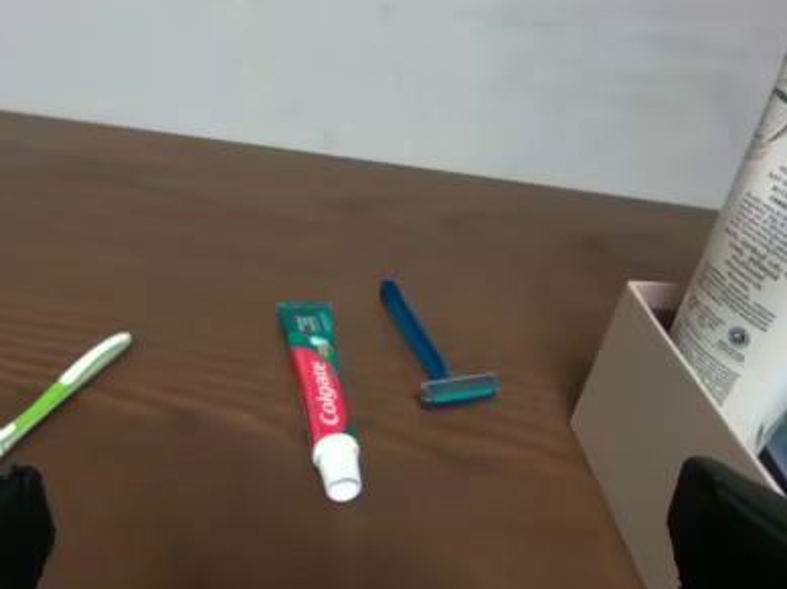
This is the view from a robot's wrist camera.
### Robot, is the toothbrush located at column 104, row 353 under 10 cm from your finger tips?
No

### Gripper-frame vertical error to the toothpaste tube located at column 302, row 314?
12.8 cm down

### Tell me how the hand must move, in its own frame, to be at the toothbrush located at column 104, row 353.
12.8 cm left, 12.4 cm down and 22.1 cm forward

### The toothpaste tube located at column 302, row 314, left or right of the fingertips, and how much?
2.6 cm left

